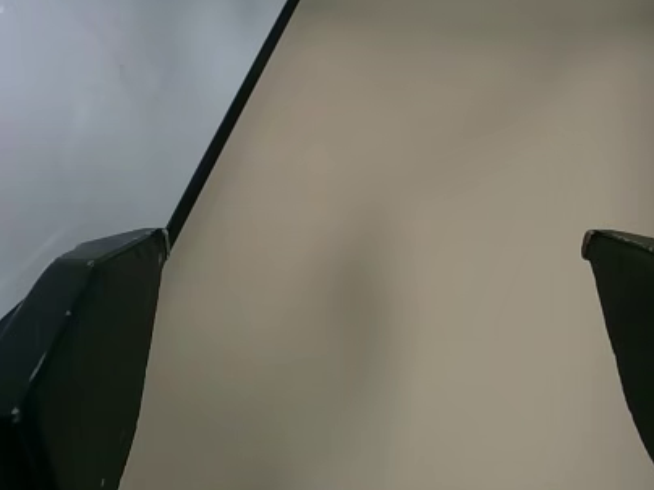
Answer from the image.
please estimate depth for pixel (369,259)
21cm.

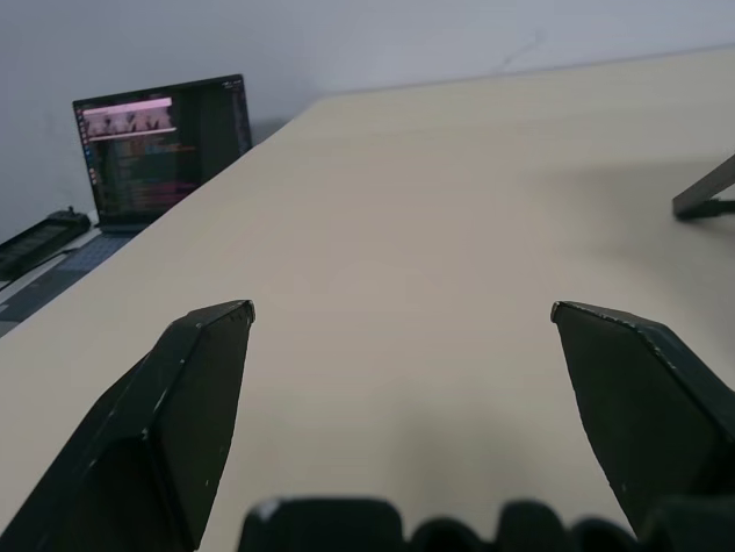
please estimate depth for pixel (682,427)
6cm.

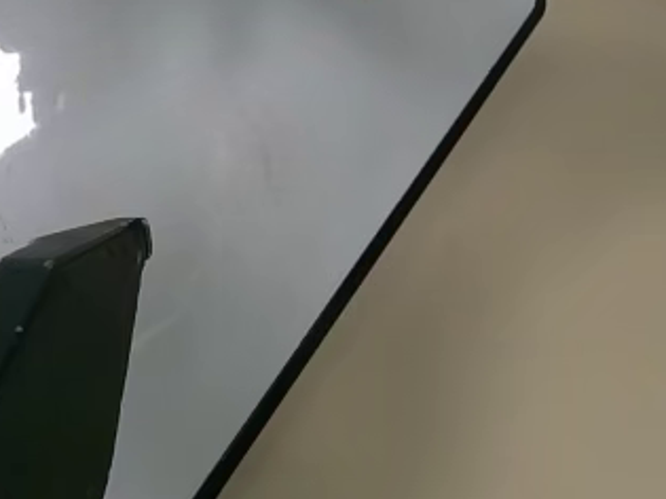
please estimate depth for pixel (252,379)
19cm.

